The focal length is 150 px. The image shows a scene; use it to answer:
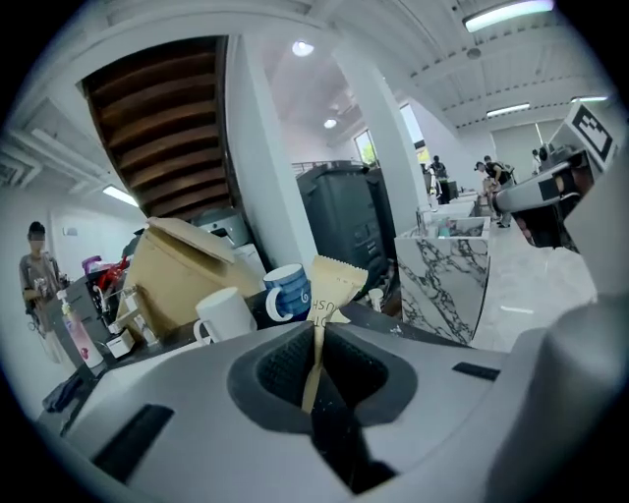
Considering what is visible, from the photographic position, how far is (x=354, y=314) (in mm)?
227

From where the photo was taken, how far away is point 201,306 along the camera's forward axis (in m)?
0.200

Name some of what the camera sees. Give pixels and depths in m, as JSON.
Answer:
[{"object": "white mug", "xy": [224, 315], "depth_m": 0.199}, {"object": "packet", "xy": [335, 291], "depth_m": 0.112}]

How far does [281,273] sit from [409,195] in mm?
1100

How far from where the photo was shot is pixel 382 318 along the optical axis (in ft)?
0.650

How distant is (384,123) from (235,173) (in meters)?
2.246

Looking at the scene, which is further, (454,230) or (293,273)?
(454,230)

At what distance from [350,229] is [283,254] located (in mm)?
499

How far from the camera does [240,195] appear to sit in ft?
7.122

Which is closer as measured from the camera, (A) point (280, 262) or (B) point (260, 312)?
(B) point (260, 312)

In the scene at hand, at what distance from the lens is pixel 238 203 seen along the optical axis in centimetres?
217.2

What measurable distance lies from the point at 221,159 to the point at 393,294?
227.7 centimetres

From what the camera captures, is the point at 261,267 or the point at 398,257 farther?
the point at 261,267

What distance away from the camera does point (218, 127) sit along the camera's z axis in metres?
1.130

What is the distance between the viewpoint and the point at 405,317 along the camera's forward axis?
0.864 meters

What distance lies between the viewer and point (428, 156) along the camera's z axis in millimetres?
3805

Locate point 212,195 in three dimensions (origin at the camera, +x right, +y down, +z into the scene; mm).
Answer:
(-1459, -748, 1764)

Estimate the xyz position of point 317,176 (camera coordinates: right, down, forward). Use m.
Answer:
(0.007, -0.441, 0.842)
